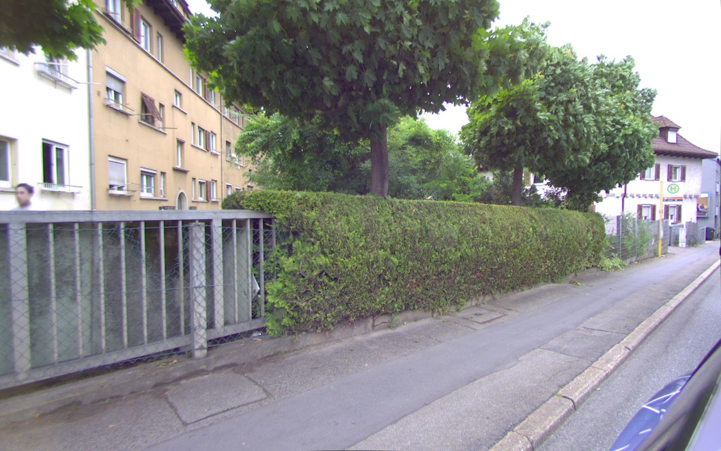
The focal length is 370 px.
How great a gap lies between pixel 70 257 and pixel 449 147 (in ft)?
37.6

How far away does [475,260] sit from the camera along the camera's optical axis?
5.79 meters

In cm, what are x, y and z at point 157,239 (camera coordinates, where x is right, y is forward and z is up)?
(-164, 310, -14)

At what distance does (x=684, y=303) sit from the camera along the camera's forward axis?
711 centimetres

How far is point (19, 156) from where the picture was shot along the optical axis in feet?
29.6

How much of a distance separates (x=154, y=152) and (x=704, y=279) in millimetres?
19579

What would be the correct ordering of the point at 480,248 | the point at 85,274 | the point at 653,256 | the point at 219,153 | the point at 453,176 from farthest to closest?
the point at 219,153 → the point at 653,256 → the point at 453,176 → the point at 480,248 → the point at 85,274

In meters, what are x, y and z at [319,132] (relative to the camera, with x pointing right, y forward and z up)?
(-0.51, 5.21, 1.19)

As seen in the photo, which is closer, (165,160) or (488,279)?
(488,279)

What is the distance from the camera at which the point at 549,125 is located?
22.4 feet

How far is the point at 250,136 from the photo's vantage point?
505 inches

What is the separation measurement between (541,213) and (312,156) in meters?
7.33

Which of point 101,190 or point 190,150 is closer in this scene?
point 101,190

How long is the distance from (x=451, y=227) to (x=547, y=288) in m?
3.55

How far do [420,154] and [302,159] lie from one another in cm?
401

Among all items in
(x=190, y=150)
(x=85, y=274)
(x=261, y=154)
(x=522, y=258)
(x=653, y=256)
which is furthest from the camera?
(x=190, y=150)

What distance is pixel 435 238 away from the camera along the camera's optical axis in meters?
5.05

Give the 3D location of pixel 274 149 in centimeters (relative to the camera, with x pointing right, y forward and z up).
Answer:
(-256, 1175, 218)

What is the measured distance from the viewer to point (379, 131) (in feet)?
15.4

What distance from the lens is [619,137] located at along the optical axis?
936 centimetres

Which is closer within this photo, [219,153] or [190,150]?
[190,150]

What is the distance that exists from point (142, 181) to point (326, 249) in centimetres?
1463

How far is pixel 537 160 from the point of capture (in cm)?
714
